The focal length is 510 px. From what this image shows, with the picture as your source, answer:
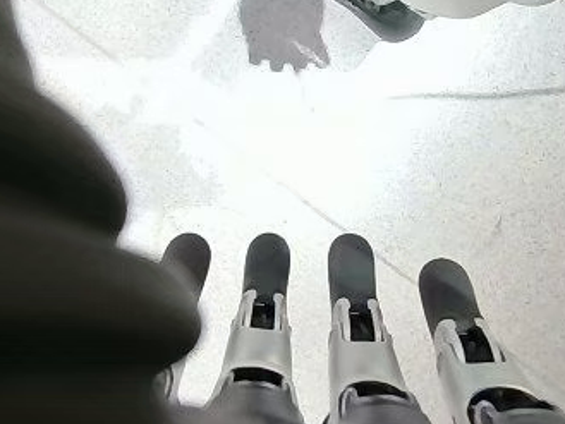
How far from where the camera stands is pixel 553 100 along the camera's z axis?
1.770 ft

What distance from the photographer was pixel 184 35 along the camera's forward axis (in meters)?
0.54

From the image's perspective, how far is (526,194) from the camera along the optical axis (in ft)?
1.83

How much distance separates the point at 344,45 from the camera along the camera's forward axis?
1.768 feet

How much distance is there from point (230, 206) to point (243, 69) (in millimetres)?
147

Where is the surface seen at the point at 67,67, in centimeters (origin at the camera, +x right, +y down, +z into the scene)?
(-22.6, -15.2, 53.6)

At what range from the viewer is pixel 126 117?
1.803ft

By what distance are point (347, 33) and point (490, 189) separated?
223 mm

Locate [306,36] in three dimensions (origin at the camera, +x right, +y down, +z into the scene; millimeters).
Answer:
(24, -180, 538)

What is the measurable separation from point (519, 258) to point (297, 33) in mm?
339

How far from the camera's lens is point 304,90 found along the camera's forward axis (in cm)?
54.7

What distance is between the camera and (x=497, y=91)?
1.775 ft

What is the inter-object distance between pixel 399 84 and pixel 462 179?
0.12 meters

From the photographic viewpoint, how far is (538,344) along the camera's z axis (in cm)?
58.7

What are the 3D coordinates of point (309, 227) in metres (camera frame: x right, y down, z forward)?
(0.031, 0.017, 0.573)

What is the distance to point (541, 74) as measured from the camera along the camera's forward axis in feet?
1.76

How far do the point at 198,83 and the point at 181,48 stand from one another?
0.126 feet

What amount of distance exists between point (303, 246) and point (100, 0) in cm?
33.4
